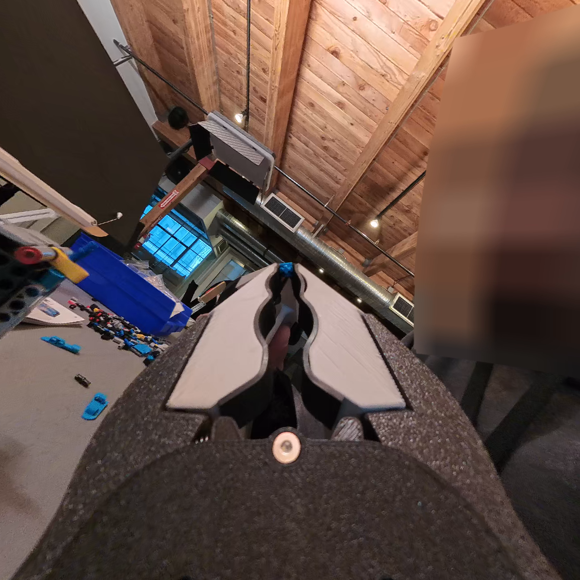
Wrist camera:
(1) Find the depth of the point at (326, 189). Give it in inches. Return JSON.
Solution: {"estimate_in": 155.8}
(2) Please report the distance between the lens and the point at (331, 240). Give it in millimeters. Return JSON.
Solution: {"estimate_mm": 4878}
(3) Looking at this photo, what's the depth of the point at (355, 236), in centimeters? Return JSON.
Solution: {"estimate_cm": 446.0}
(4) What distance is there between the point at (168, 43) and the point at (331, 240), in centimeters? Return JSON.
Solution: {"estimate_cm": 383.7}
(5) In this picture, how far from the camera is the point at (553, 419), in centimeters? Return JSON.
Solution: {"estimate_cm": 19.7}
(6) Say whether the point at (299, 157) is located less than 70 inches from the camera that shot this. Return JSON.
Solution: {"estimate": false}
